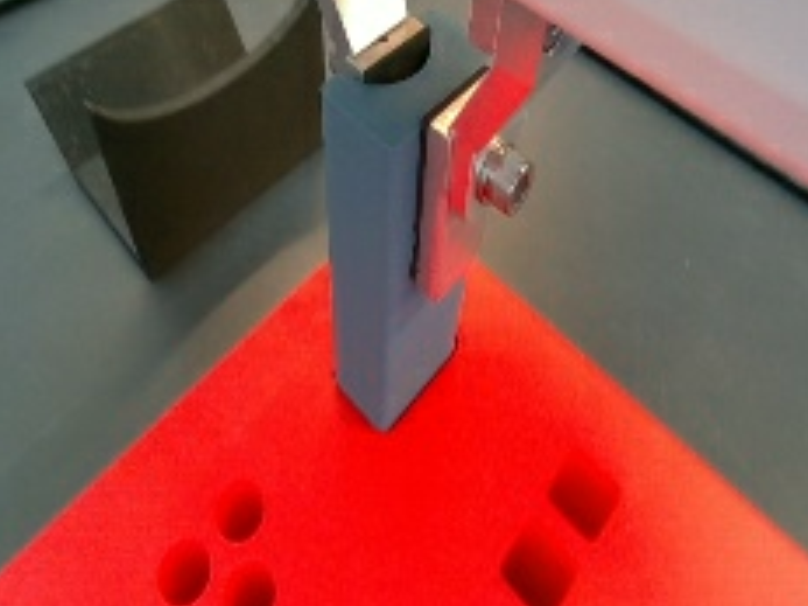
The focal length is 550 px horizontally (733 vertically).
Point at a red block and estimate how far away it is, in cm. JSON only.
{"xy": [526, 579], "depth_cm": 17.9}
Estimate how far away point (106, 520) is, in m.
0.165
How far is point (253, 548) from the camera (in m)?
0.162
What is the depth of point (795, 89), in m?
0.061
